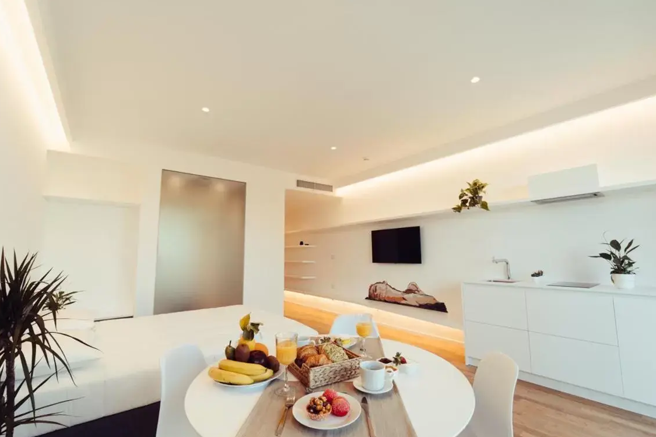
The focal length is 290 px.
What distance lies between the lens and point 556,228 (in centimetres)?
334

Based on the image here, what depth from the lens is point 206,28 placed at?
2.16 meters

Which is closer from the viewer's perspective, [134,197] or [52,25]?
[52,25]

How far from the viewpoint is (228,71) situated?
8.71 ft

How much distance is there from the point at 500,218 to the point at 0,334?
4525 millimetres

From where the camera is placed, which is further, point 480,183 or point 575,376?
point 480,183

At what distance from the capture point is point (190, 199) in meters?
4.52

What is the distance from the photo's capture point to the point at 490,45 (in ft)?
7.62

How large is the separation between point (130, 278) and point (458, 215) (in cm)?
494

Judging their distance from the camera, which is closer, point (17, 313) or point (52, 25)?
point (17, 313)

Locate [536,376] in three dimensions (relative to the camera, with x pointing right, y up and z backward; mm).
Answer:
(2158, -1640, -2950)

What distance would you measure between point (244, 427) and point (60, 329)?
2.11 m

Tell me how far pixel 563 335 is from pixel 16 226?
5116mm

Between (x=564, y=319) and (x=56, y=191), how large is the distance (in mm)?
5926

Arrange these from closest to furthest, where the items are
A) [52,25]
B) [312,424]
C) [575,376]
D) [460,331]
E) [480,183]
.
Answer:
[312,424]
[52,25]
[575,376]
[480,183]
[460,331]

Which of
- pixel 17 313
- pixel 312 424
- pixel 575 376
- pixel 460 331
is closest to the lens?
pixel 312 424

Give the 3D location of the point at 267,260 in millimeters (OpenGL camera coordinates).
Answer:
(-1099, -765, -5213)

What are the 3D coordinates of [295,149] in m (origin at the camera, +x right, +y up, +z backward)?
(-0.51, 1.08, -4.52)

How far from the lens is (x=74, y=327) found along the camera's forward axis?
2220 millimetres

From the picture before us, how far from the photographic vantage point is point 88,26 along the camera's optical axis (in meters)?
2.15

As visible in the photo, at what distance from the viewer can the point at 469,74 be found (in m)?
2.69

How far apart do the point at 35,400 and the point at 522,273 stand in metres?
4.47

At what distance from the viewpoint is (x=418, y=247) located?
477cm
